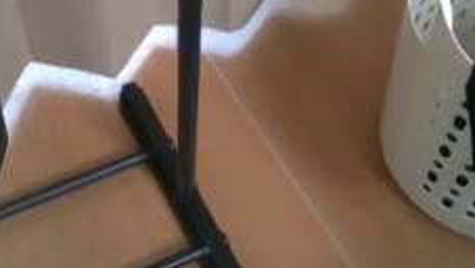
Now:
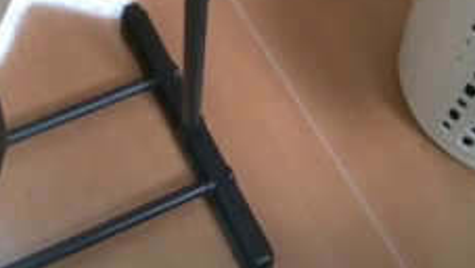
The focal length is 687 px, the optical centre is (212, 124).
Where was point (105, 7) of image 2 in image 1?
[104, 88]
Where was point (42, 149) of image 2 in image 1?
[43, 219]
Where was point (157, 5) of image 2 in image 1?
[154, 85]
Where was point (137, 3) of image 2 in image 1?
[134, 82]
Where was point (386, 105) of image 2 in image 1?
[371, 175]
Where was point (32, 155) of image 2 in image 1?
[33, 224]
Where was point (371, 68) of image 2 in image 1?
[355, 139]
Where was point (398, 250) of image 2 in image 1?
out of view
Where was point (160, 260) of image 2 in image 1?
out of view
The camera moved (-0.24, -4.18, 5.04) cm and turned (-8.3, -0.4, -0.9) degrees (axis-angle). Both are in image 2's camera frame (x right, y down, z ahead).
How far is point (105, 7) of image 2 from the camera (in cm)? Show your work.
Same point in image 1: (104, 88)
Lens distortion: small
Without the rotation = (104, 88) rotated by (8.3, 0.4, 0.9) degrees = (108, -15)
Disparity in y = -15 - 7 = -22 px
Pixels from centre = -15 - 124 = -139 px
Depth = (focal length × move down - pixels from centre × move ahead) / disparity = (687 × (-4.18) - (-139) × 5.04) / (-22) = (-2871.66 - (-700.56)) / (-22) = -2171.1 / (-22) = 98.7 cm
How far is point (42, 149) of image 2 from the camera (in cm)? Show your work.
Same point in image 1: (43, 219)
Lens distortion: small
Without the rotation = (43, 219) rotated by (8.3, 0.4, 0.9) degrees = (49, 116)
Disparity in y = 116 - 149 = -33 px
Pixels from centre = 116 - 124 = -8 px
Depth = (focal length × move down - pixels from centre × move ahead) / disparity = (687 × (-4.18) - (-8) × 5.04) / (-33) = (-2871.66 - (-40.32)) / (-33) = -2831.34 / (-33) = 85.8 cm
